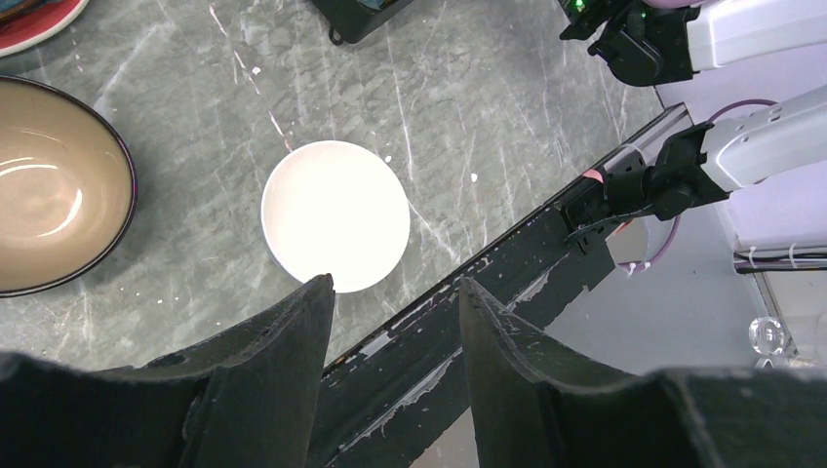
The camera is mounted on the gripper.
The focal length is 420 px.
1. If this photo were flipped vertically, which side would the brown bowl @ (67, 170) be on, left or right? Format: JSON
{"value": "left"}
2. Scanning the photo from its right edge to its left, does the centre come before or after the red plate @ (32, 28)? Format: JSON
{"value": "before"}
